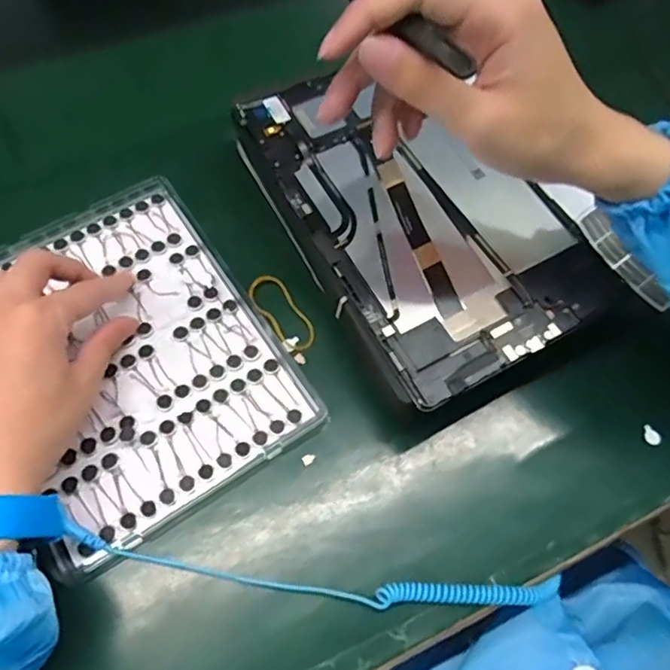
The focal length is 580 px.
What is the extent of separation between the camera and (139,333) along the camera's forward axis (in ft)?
1.194

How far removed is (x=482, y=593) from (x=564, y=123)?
237 millimetres

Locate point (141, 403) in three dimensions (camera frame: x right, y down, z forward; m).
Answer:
(-0.115, 0.041, 0.345)

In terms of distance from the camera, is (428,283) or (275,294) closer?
(428,283)

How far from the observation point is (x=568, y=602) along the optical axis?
459 mm

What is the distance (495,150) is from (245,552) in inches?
9.55

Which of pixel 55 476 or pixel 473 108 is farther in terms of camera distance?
pixel 55 476

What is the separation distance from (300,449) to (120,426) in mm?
106

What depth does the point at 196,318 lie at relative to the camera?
1.220 feet

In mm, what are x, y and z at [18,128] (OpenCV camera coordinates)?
(-278, -182, 511)

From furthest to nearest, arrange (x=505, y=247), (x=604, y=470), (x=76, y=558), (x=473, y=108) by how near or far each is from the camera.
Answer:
1. (x=505, y=247)
2. (x=604, y=470)
3. (x=76, y=558)
4. (x=473, y=108)

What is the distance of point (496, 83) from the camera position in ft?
0.812

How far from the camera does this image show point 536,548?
0.325 meters

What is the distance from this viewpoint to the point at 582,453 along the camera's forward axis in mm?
357

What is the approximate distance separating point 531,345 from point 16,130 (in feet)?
1.540

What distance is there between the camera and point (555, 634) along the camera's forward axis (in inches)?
15.59

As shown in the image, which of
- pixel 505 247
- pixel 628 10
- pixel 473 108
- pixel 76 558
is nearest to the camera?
pixel 473 108

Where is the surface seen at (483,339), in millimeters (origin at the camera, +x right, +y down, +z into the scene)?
(83, 3, 323)

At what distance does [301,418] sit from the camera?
1.139 ft

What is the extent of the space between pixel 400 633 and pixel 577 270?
237mm

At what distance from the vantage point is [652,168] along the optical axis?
0.269 meters

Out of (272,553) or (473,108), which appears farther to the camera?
(272,553)

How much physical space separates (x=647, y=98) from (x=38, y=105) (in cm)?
59.7
